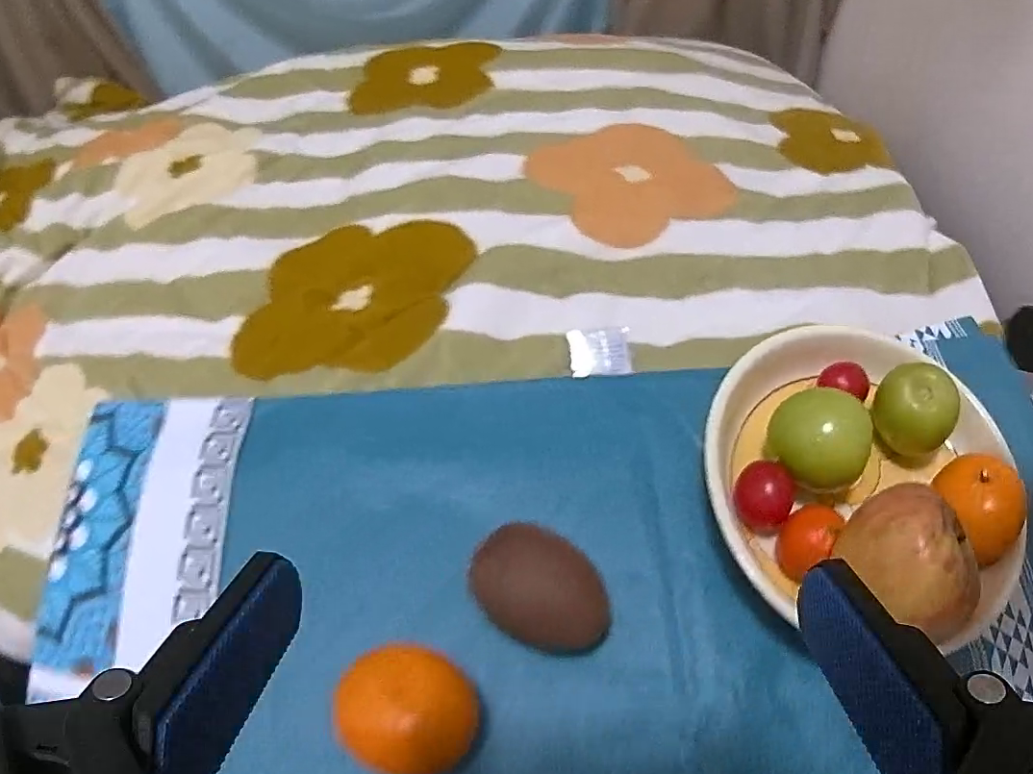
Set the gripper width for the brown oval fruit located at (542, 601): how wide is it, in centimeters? Approximately 6.6 cm
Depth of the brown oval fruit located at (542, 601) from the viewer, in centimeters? Approximately 23.4 cm
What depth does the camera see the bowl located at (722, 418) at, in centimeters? Approximately 28.9 cm
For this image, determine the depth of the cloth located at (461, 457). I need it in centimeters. Approximately 31.4 cm
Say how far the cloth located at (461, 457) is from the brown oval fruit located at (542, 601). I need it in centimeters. Approximately 10.5 cm
